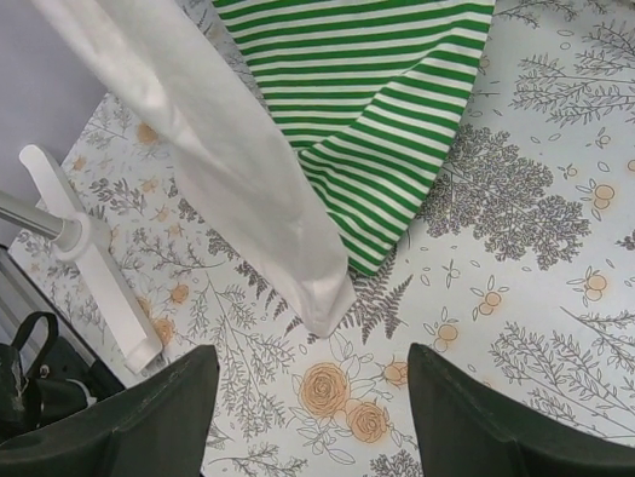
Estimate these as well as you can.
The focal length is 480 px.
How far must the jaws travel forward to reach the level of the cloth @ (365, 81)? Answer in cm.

24.5 cm along the approach axis.

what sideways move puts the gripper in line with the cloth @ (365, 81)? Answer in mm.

My estimate is 35 mm to the right.

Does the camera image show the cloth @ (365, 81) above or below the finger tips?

The cloth @ (365, 81) appears above the finger tips in the camera image.

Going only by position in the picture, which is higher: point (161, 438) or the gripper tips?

In the picture, the gripper tips appear higher than point (161, 438).

